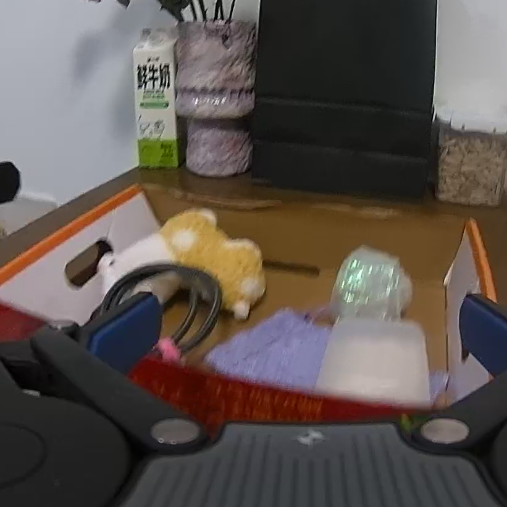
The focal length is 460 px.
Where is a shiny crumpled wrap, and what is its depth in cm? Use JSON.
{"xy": [367, 283], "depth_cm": 32.6}
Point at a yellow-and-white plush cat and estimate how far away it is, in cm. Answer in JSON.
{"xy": [213, 252], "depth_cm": 36.2}
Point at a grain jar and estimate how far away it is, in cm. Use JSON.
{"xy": [472, 153], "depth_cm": 59.2}
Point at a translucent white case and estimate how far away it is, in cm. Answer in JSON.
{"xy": [370, 360], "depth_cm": 25.7}
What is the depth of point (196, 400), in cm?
21.9
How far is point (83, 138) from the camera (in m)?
0.903
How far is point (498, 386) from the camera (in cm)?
6.7
